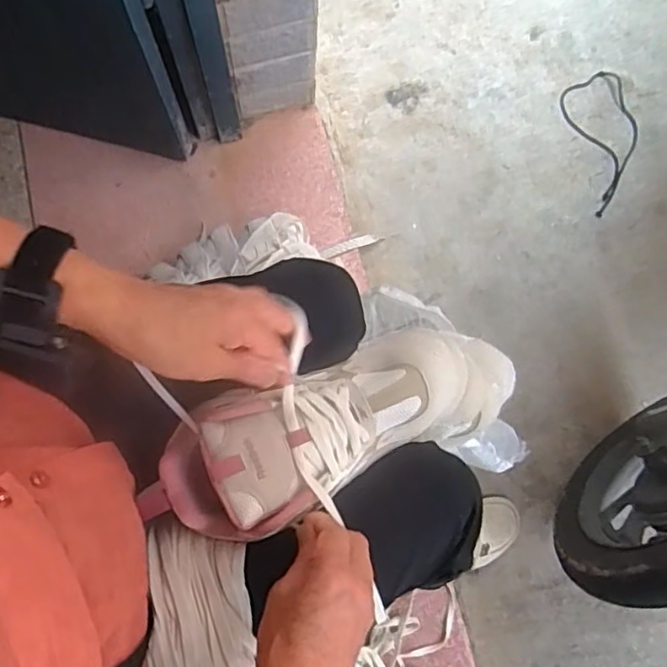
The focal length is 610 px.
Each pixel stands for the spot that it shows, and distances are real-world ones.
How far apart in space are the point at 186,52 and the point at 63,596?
0.699m

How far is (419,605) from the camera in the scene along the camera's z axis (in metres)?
0.850

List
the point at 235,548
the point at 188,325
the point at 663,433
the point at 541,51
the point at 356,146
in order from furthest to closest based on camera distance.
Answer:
the point at 541,51 → the point at 356,146 → the point at 663,433 → the point at 235,548 → the point at 188,325

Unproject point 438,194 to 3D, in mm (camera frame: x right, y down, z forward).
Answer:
(182, -241, 1054)

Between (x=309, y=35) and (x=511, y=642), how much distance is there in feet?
3.033

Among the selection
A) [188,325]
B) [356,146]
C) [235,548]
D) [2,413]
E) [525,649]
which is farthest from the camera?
[356,146]

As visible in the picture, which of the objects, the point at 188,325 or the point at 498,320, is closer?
the point at 188,325

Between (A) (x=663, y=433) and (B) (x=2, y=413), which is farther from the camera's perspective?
(A) (x=663, y=433)

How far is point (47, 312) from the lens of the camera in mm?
325

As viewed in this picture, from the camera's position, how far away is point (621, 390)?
1.018 m

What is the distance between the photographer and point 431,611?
0.849m

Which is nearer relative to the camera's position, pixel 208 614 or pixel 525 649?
pixel 208 614

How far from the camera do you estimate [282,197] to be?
3.209 feet

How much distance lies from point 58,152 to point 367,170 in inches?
19.77

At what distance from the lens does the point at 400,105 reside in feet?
3.583

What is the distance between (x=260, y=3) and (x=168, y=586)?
706 mm

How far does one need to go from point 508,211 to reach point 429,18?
0.415m

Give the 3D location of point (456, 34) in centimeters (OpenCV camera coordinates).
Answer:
(23.6, -57.3, 116.3)

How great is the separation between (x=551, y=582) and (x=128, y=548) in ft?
2.412

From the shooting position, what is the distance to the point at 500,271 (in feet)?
3.377

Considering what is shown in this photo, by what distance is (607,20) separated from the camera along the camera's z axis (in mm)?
1268

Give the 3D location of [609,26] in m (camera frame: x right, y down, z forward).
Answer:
(0.575, -0.640, 1.263)

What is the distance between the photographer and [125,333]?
13.07 inches
